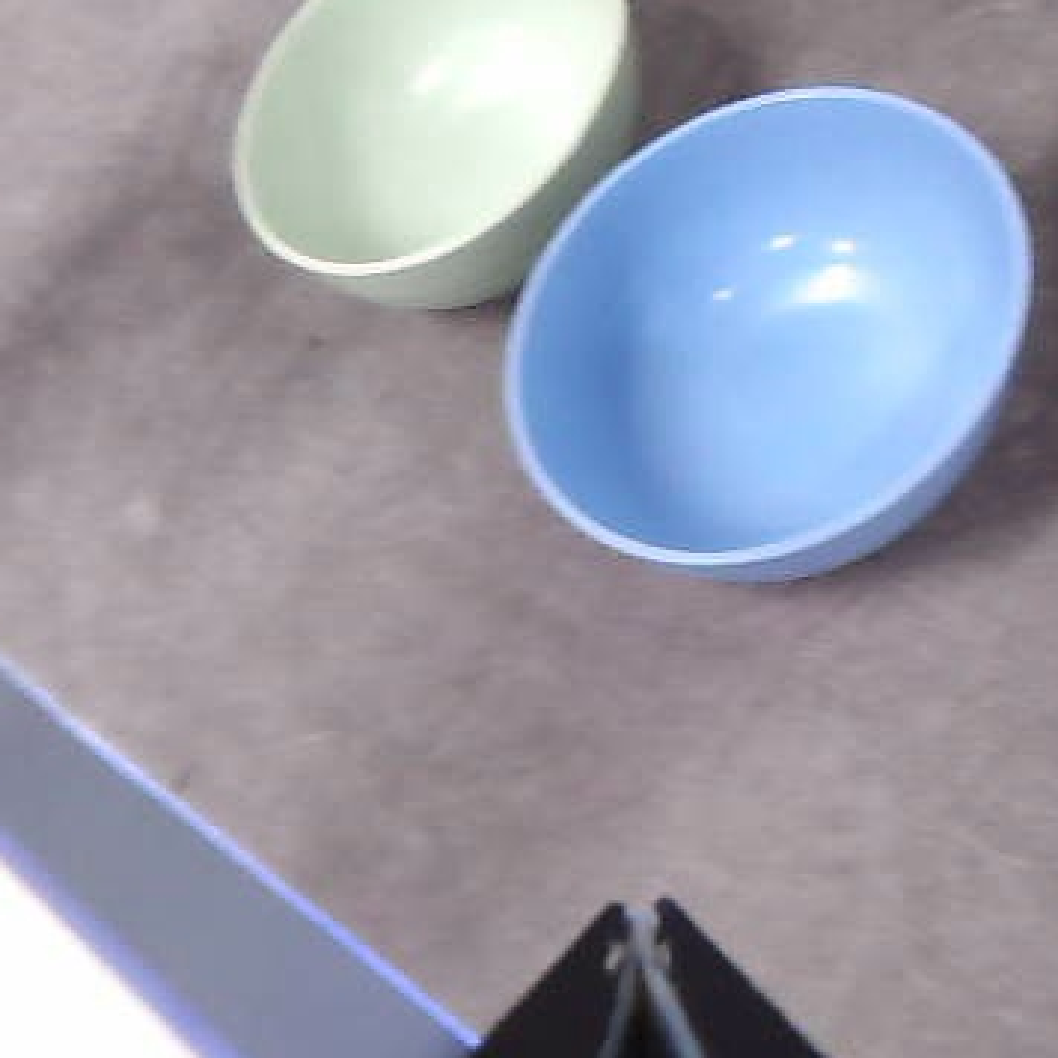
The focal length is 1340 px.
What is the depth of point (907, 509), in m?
0.325
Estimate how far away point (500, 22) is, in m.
0.451
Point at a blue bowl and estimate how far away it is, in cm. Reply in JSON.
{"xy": [759, 358], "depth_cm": 39.5}
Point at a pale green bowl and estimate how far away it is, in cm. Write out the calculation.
Position in the image: (429, 111)
Endpoints: (236, 138), (628, 138)
Apparent span = 628 - 236 = 392 px
Physical span ~ 13.0 cm
Depth = focal length * physical span / apparent span = 1340 * 13.0 / 392 = 44.4 cm
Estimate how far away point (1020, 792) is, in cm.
32.8
